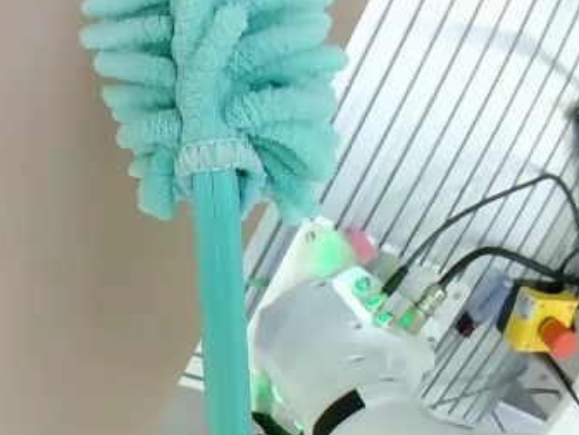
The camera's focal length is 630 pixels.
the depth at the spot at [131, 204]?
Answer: 0.447 m
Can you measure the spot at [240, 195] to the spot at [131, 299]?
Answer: 0.362 m
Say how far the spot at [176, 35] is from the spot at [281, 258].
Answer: 0.536 m
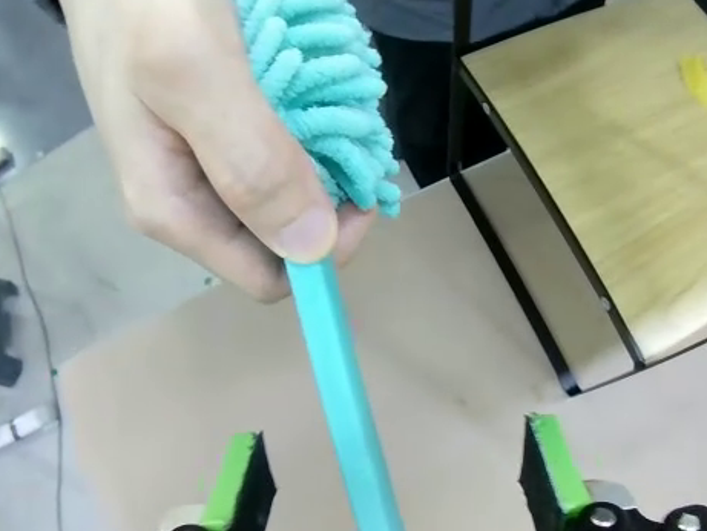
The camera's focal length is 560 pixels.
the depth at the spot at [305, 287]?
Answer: 0.136 m
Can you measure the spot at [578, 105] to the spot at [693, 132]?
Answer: 0.072 m
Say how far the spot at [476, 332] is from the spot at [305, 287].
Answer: 0.307 m
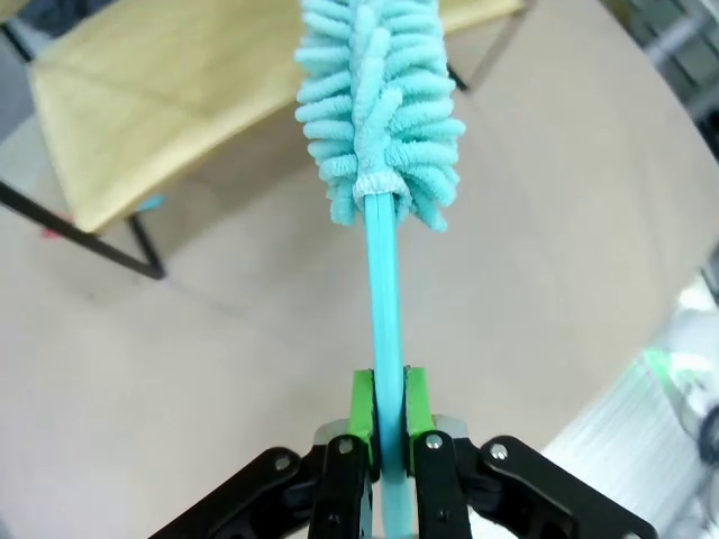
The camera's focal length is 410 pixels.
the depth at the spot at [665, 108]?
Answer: 0.513 m
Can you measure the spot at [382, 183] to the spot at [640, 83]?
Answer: 0.662 m
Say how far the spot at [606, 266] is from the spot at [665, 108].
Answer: 0.351 m
